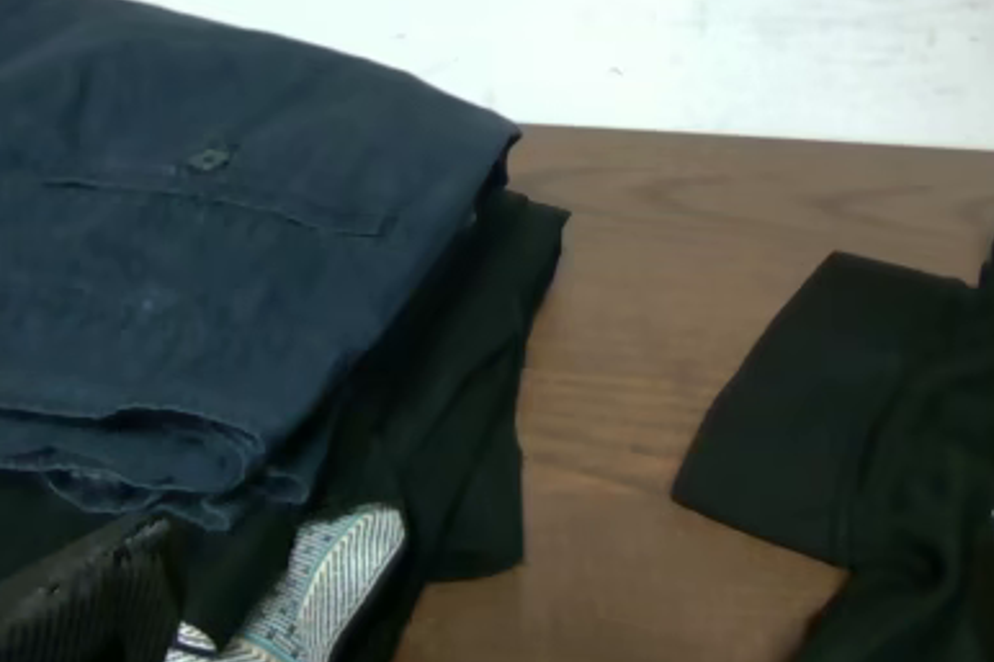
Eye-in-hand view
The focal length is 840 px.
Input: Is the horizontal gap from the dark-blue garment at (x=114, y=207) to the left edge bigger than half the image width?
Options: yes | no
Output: no
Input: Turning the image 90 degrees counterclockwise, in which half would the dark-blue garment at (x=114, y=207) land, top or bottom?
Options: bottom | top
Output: bottom
